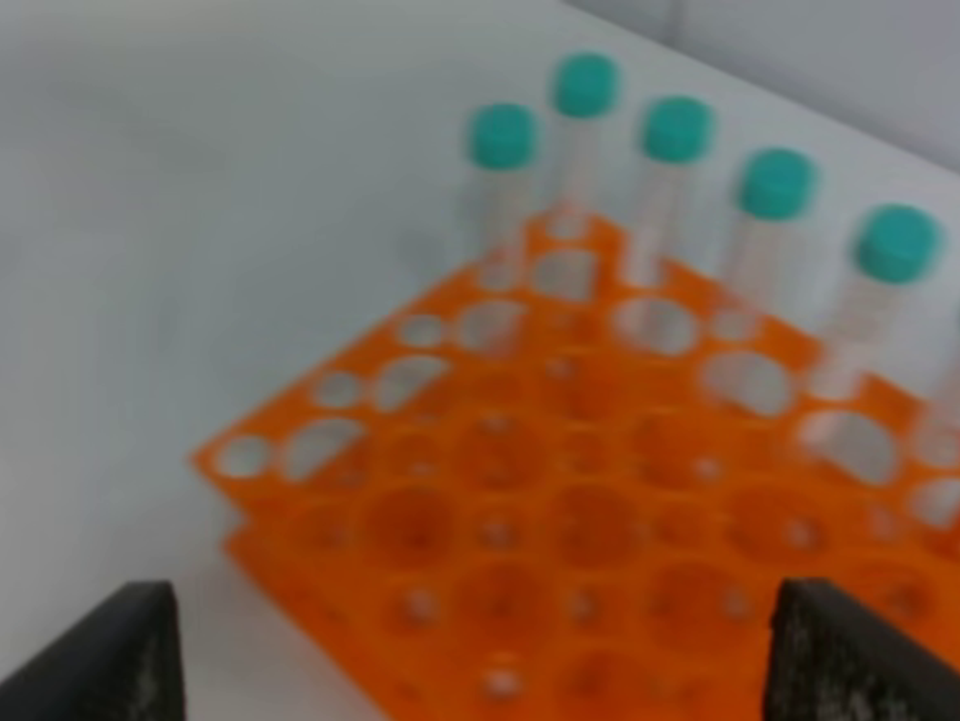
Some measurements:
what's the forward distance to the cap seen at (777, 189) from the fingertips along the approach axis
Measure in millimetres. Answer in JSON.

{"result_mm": 177}

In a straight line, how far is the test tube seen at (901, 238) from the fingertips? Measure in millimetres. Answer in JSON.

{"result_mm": 203}

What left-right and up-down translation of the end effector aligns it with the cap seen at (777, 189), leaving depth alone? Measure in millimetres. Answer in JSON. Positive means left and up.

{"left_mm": -95, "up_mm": 19}

